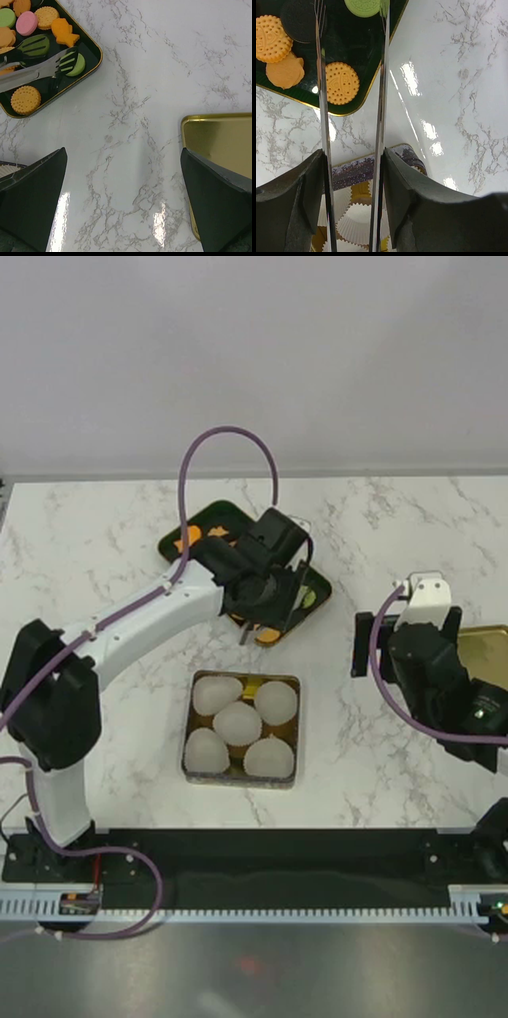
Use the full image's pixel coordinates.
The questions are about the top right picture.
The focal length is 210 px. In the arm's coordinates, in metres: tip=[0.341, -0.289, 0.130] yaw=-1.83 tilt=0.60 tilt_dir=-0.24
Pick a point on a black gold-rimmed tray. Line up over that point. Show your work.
Black gold-rimmed tray: pixel (357, 52)
Spot straight below the gripper: (354, 116)
Error right in the picture: about 0.003 m
Error up in the picture: about 0.075 m
Picture right, in the arm's axes = (cos(yaw), sin(yaw)) = (cos(-1.83), sin(-1.83)) = (-0.256, -0.967)
Picture up, in the arm's axes = (-sin(yaw), cos(yaw)) = (0.967, -0.256)
Move = error right * picture right + error up * picture up = 0.003 * (-0.256, -0.967) + 0.075 * (0.967, -0.256) = (0.072, -0.022) m
Target = tip + move = (0.341, -0.289) + (0.072, -0.022) = (0.413, -0.311) m
Distance to move = sqrt(0.072^2 + (-0.022)^2) = 0.075 m
Lined up before the move (within 0.02 m)? 0.075 >= 0.02, so no
